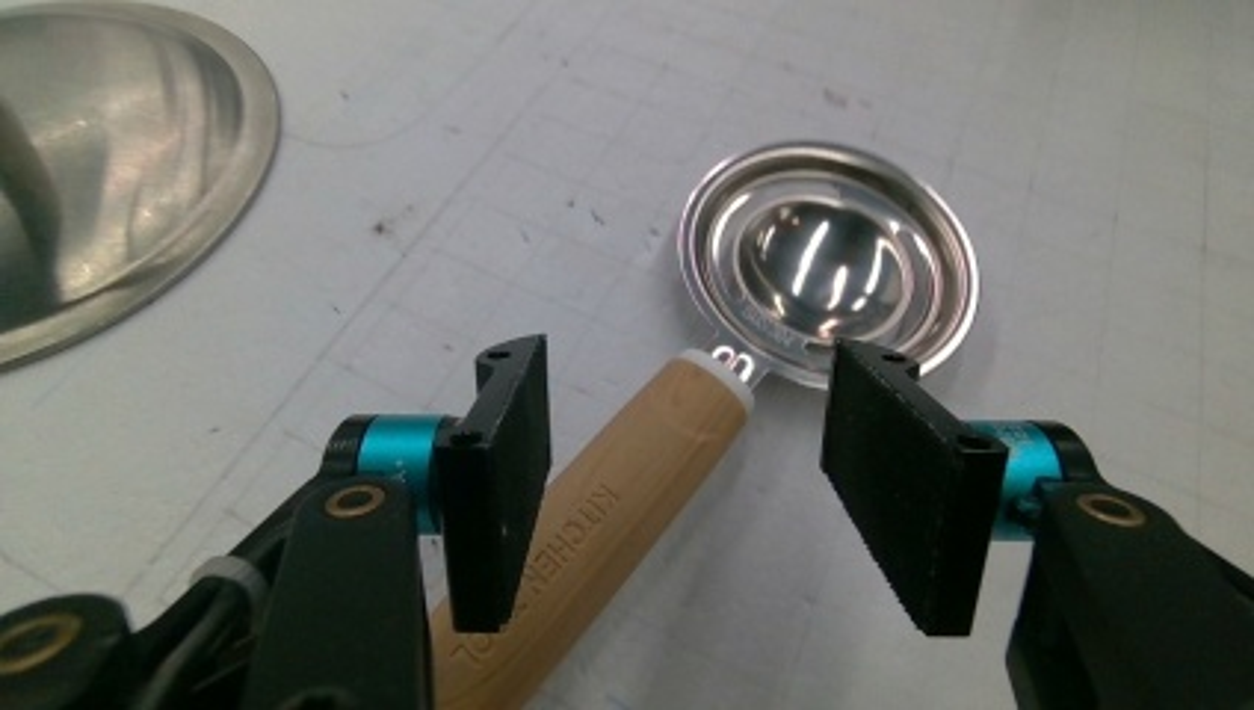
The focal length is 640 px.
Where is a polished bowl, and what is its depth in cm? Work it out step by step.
Location: (823, 244)
Opposite edges: (687, 281), (968, 241)
Size in pixels = sqrt((968 - 687)**2 + (281 - 241)**2) = 284 px
Physical size ~ 7.5 cm
Distance = focal length * physical size / size in pixels = 640 * 7.5 / 284 = 16.9 cm
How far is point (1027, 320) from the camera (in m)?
0.17
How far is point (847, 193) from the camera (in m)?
0.17
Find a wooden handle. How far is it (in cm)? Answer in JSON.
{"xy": [616, 495], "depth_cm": 12.3}
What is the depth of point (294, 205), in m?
0.18
